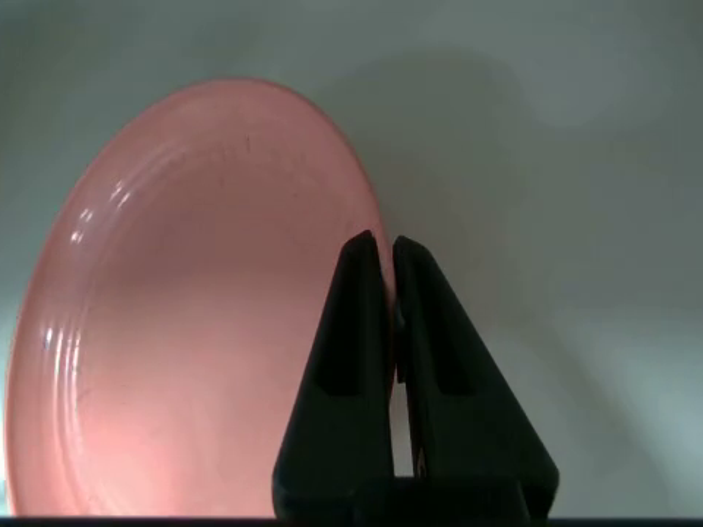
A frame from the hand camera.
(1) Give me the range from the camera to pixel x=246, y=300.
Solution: 17.1 centimeters.
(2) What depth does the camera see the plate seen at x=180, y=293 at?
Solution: About 18.2 centimeters from the camera.
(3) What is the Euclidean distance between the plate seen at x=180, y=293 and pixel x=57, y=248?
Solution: Straight line: 5.9 centimeters.
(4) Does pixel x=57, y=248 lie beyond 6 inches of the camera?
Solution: Yes.
